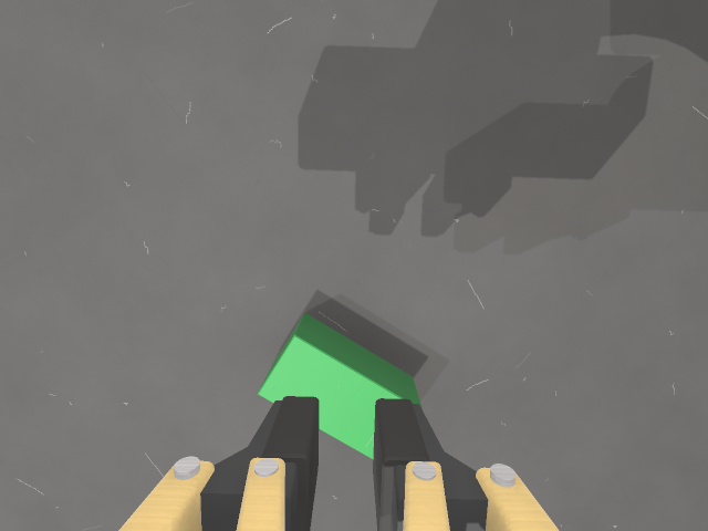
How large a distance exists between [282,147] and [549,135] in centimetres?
15.1

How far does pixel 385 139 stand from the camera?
0.211 metres

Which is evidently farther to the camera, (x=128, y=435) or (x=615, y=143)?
(x=128, y=435)

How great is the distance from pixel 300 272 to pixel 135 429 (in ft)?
0.507

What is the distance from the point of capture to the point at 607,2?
7.77 inches

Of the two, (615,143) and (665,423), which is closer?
(615,143)

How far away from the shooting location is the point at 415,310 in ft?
0.753

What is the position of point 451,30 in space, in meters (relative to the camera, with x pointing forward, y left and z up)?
(0.201, -0.053, 0.126)

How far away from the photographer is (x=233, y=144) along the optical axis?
8.37 inches

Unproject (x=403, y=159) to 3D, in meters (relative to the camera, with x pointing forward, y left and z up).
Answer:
(0.213, -0.028, 0.060)

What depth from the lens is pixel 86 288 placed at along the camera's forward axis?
229 millimetres

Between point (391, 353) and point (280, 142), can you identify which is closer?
point (280, 142)

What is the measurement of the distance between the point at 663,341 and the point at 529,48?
0.634 feet

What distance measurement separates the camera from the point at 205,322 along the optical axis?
0.233 metres

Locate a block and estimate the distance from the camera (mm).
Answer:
(336, 381), 197 mm

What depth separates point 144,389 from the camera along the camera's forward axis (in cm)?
24.1

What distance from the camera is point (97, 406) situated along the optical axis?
24.4 cm

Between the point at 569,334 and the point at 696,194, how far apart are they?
0.107 metres
